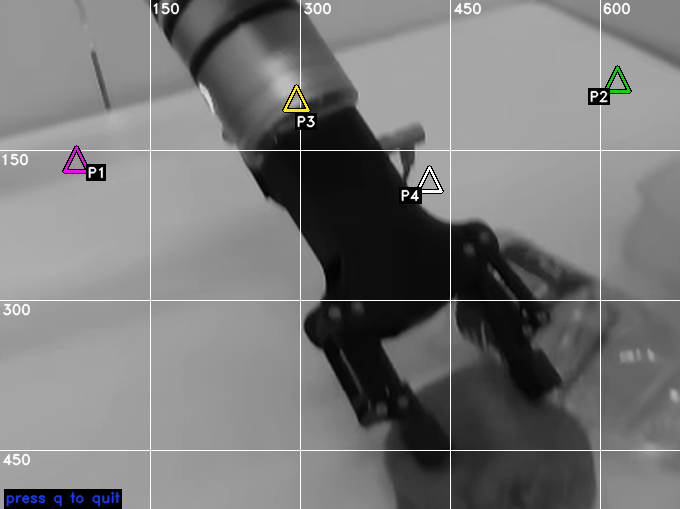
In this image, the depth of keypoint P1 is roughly 823 millimetres.
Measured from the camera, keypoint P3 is 420 millimetres away.
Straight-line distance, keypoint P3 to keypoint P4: 308 millimetres.
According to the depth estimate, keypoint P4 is 718 millimetres from the camera.
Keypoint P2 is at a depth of 816 millimetres.
